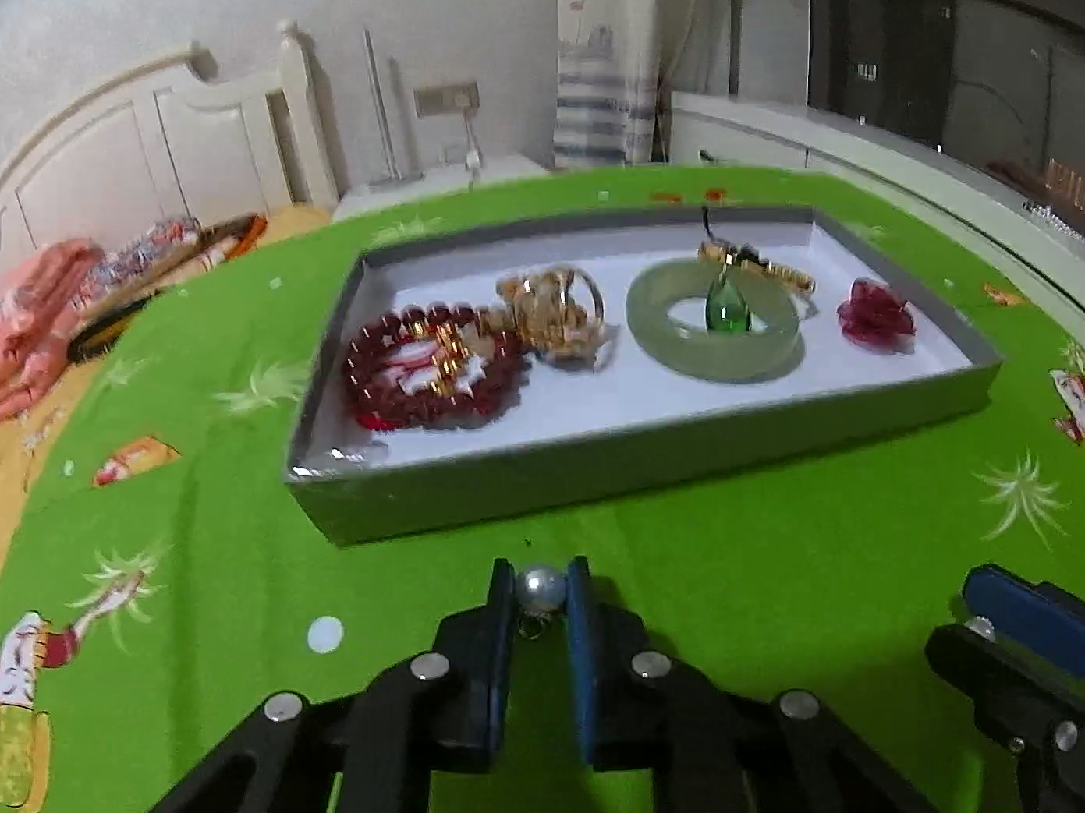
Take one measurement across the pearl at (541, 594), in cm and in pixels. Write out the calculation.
Real size ~ 1.2 cm
Edges: (541, 565), (541, 614)
Apparent size = 614 - 565 = 49 px
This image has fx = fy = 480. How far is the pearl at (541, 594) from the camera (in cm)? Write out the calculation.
Distance = focal length * real size / apparent size = 480 * 1.2 / 49 = 11.8 cm
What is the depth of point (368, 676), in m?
0.117
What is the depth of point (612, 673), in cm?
7.8
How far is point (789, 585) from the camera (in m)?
0.124
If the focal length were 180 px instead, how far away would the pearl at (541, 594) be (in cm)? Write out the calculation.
Distance = focal length * real size / apparent size = 180 * 1.2 / 49 = 4.4 cm
